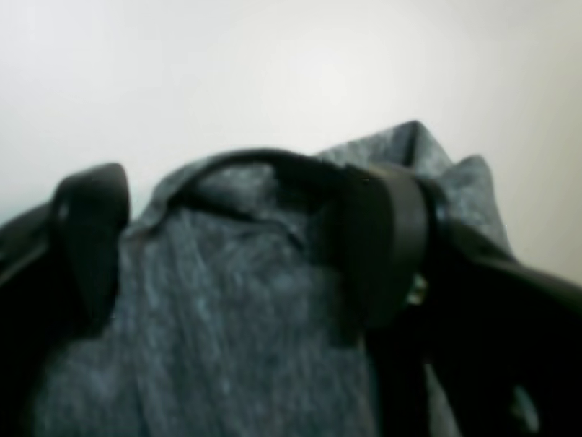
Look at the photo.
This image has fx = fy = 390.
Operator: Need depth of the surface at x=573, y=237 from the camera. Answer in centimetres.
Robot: The surface at x=573, y=237 sits about 25.3 cm away.
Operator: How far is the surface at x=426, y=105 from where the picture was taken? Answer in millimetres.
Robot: Its depth is about 186 mm.
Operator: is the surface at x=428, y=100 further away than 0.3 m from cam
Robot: no
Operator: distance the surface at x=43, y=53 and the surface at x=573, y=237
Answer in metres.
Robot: It comes to 0.286 m.
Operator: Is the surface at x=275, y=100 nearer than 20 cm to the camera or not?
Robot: yes
